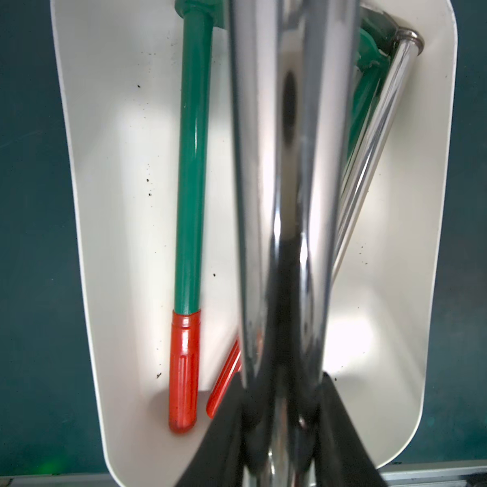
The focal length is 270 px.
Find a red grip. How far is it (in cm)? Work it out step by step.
Pixel: (186, 323)
Opposite edges: (182, 433), (185, 315)
Apparent span = sqrt((185 - 182)**2 + (433 - 315)**2) = 118 px
Actual span ~ 10.8 cm
Distance = focal length * actual span / apparent span = 270 * 10.8 / 118 = 24.7 cm
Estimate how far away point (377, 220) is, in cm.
27.7
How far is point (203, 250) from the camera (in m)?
0.251
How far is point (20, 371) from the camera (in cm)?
24.7
